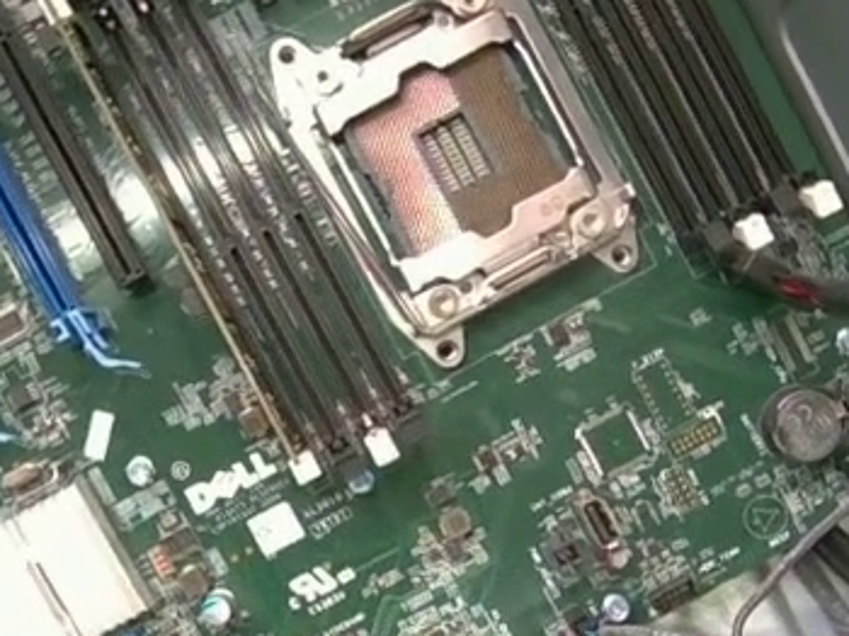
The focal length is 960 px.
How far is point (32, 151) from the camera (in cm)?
27.0
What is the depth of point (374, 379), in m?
0.267
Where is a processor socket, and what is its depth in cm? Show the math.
Pixel: (445, 129)
Opposite edges: (380, 17), (526, 286)
Size in the image = sqrt((526 - 380)^2 + (286 - 17)^2) = 306 px
Physical size: about 8.5 cm
Depth = focal length * physical size / size in the image = 960 * 8.5 / 306 = 26.7 cm
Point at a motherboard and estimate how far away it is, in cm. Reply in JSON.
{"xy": [229, 209], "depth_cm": 26.9}
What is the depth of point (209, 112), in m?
0.266
